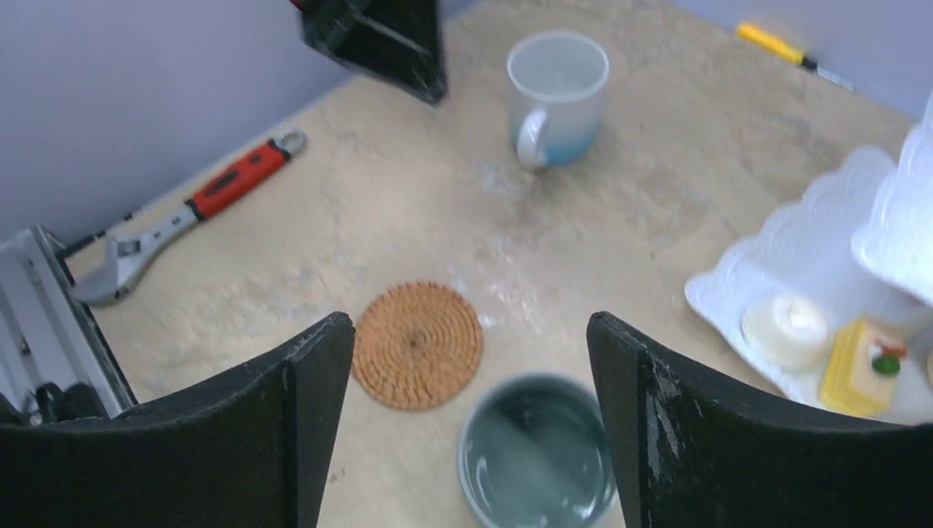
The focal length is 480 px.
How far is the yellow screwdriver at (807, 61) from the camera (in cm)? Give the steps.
True size ≈ 13.5 cm
Endpoints: (738, 26), (851, 84)
Size in pixels = sqrt((851 - 738)^2 + (84 - 26)^2) = 127 px
Distance from the camera = focal length * true size / size in pixels = 480 * 13.5 / 127 = 51.0 cm
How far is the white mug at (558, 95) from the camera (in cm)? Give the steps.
True size ≈ 11.7 cm
Endpoints: (557, 31), (560, 163)
Size in pixels = sqrt((560 - 557)^2 + (163 - 31)^2) = 132 px
Distance from the camera = focal length * true size / size in pixels = 480 * 11.7 / 132 = 42.5 cm
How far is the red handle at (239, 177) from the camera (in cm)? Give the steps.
True size ≈ 10.1 cm
Endpoints: (194, 211), (279, 149)
Size in pixels = sqrt((279 - 194)^2 + (211 - 149)^2) = 105 px
Distance from the camera = focal length * true size / size in pixels = 480 * 10.1 / 105 = 46.2 cm
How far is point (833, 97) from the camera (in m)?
0.486
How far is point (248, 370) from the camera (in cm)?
9.6
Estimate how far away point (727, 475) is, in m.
0.069
